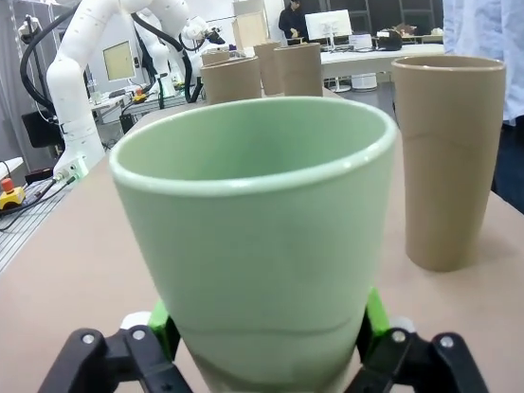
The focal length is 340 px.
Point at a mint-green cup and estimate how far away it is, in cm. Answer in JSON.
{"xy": [255, 223], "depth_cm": 6.1}
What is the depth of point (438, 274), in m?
0.237
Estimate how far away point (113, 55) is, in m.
3.110
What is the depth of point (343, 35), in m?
5.089
